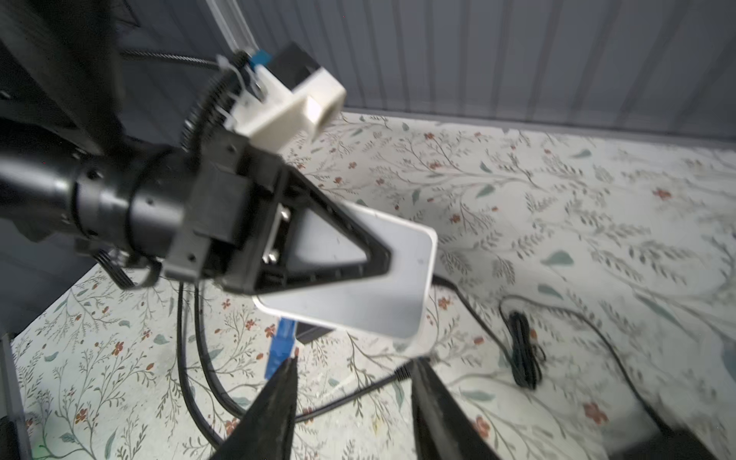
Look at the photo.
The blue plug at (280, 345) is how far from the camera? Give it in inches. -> 5.8 in.
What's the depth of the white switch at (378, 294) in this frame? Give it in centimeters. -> 15.6 cm.
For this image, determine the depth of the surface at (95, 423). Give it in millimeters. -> 327 mm.
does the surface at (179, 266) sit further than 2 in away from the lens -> Yes.
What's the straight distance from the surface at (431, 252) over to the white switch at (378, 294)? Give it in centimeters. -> 4.3 cm.
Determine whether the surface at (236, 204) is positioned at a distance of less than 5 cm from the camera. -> No.
